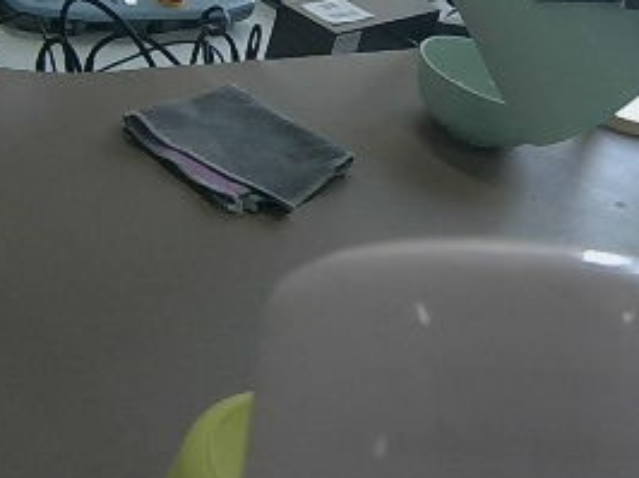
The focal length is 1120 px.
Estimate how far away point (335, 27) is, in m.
1.184
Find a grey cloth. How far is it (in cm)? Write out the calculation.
Position in the image: (248, 157)
Opposite edges: (158, 106), (312, 194)
Apparent span = √((312 - 158)² + (194 - 106)²) = 177 px
Real span ≈ 13.0 cm
Depth = focal length · real span / apparent span = 1120 · 13.0 / 177 = 82.3 cm
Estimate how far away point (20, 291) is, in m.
0.583
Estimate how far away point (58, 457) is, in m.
0.492
